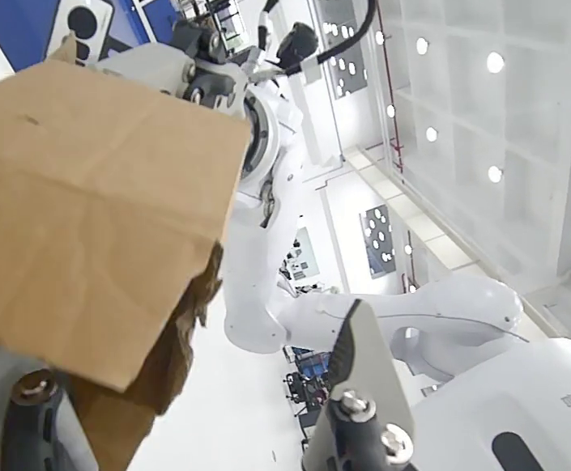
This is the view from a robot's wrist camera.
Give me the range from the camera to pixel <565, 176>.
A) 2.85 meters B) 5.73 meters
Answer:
B
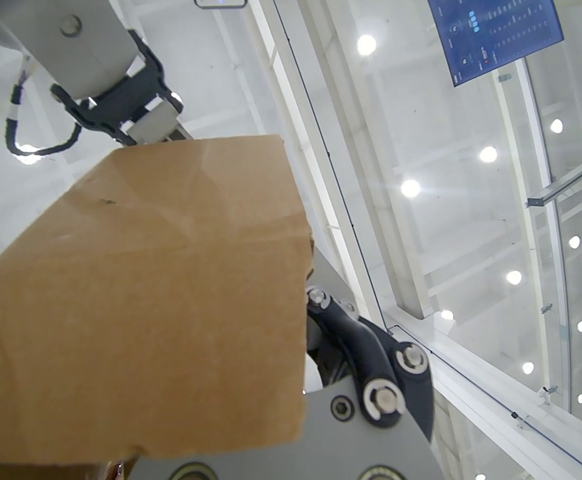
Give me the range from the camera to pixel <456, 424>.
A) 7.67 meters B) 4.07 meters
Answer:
B
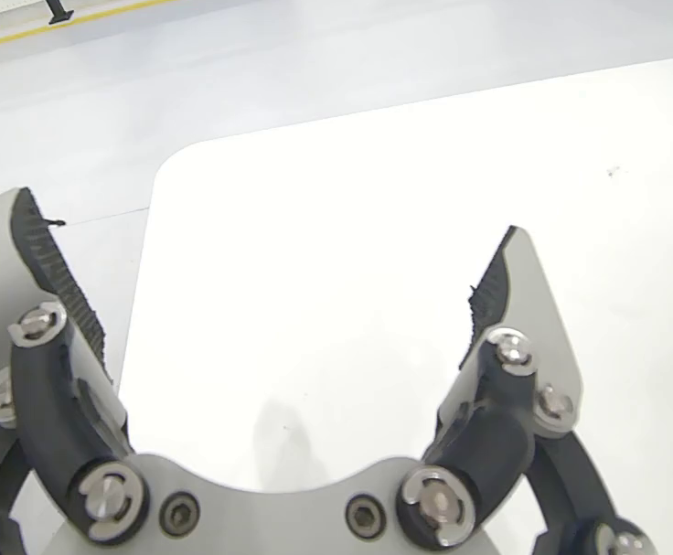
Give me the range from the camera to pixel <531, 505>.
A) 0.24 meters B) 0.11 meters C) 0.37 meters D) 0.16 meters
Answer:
A
